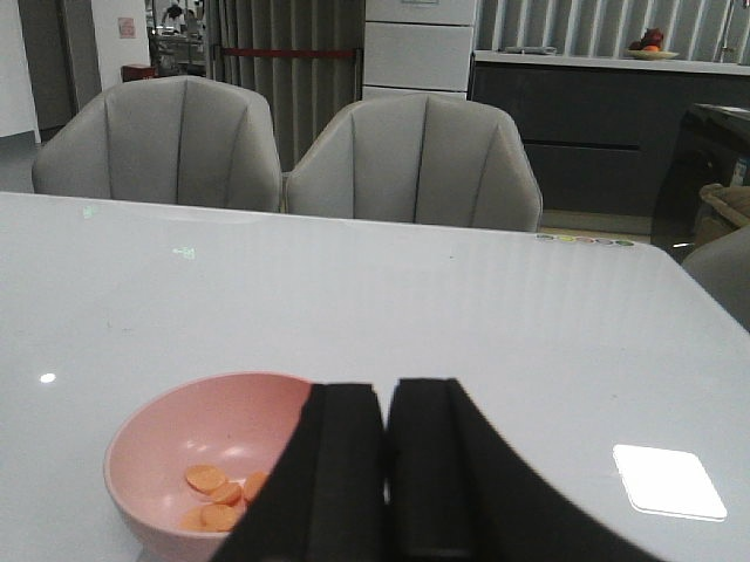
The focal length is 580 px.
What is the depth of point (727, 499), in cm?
37.7
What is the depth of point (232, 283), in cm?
65.2
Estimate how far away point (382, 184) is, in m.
1.151
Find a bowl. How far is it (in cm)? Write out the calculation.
Location: (232, 422)
Edge pixels: (142, 407), (244, 477)
Size in the image = √((244 - 142)² + (477 - 407)²) = 124 px
Real size ≈ 7.7 cm
Depth = focal length · real size / size in the image = 580 · 7.7 / 124 = 36.0 cm
